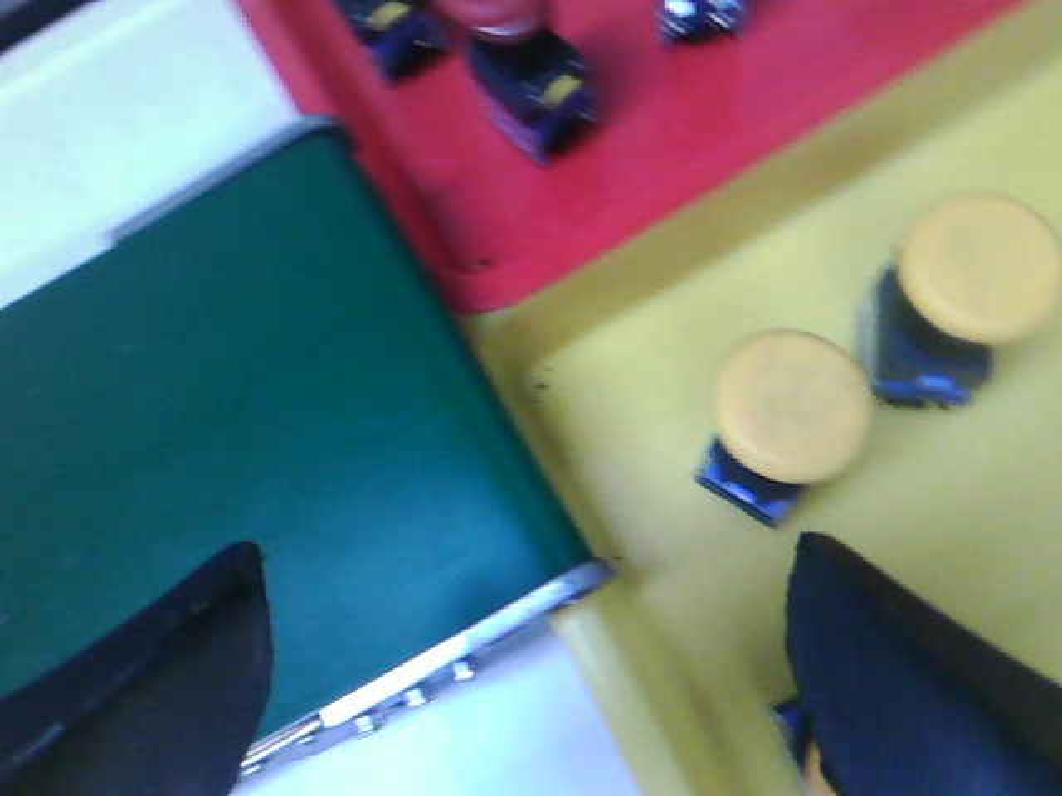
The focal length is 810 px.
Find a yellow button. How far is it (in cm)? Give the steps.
Pixel: (979, 272)
Edge pixels: (949, 333), (1015, 201)
Apparent size = sqrt((1015 - 949)^2 + (333 - 201)^2) = 148 px
Actual size: about 3.7 cm
Distance = focal length * actual size / apparent size = 810 * 3.7 / 148 = 20.2 cm
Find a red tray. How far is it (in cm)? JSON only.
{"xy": [500, 224], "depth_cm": 30.8}
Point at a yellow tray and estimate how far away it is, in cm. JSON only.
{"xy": [603, 364], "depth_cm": 28.7}
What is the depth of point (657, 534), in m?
0.268
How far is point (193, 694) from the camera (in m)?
0.090
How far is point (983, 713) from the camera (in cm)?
7.1
